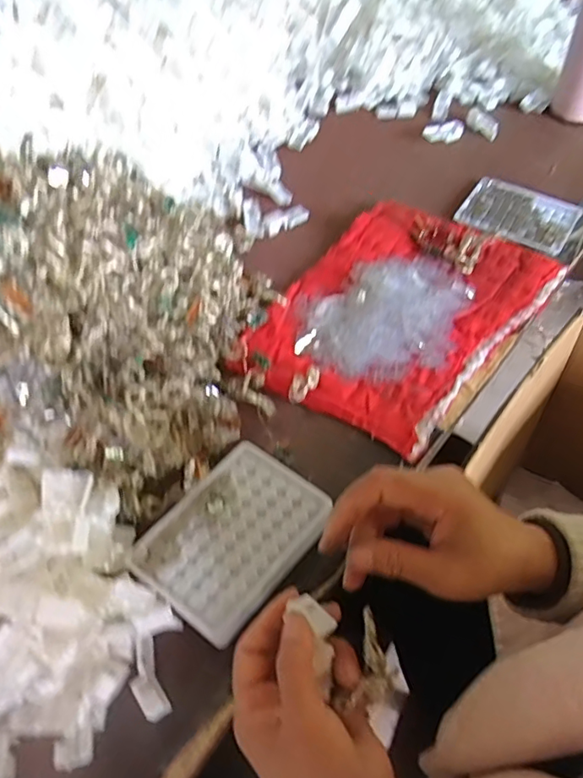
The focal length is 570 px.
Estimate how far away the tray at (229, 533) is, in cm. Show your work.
Edges: (294, 471), (173, 610)
Real size ~ 13.9 cm
Size in pixels = sqrt((294 - 173)**2 + (610 - 471)**2) = 184 px
Distance = focal length * real size / size in pixels = 570 * 13.9 / 184 = 43.1 cm
